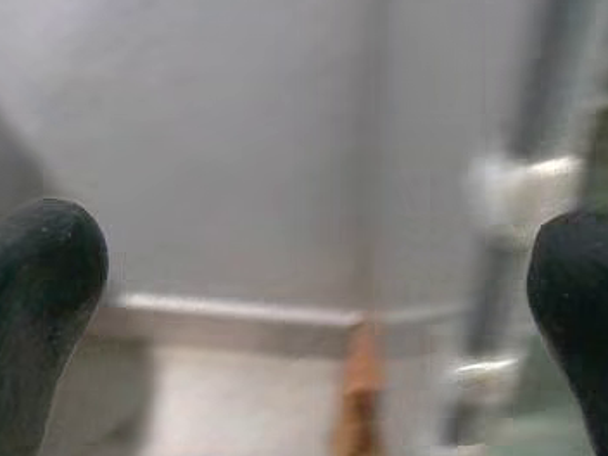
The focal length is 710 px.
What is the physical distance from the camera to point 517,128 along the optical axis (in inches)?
11.80

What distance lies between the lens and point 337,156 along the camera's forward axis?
2.816 ft

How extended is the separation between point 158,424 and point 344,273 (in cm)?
32.7

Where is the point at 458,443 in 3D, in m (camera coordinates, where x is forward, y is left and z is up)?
(0.448, -0.095, -0.133)

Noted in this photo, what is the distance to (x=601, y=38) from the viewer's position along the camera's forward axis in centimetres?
27.8

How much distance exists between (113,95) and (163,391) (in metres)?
0.428

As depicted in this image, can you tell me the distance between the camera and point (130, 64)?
2.636ft

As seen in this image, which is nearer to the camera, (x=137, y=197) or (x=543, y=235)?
(x=543, y=235)

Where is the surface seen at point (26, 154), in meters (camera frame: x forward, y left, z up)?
(0.879, 0.356, 0.094)

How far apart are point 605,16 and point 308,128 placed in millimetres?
581

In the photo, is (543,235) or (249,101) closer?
(543,235)

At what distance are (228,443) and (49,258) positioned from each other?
91.2 cm

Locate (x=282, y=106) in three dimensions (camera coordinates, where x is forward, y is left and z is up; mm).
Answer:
(827, 27, 144)

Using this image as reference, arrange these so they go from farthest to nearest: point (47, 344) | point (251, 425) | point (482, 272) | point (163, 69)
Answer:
point (251, 425) → point (163, 69) → point (482, 272) → point (47, 344)

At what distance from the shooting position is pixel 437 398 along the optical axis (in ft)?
1.424

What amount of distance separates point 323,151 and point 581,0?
596 millimetres

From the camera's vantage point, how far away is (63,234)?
0.286 ft

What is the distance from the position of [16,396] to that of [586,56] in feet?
0.874

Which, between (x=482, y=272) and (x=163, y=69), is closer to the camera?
(x=482, y=272)

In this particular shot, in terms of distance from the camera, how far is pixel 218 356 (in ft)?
3.447

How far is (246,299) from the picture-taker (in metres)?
1.003

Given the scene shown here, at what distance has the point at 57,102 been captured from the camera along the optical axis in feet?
2.740

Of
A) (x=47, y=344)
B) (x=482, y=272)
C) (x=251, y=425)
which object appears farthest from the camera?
(x=251, y=425)
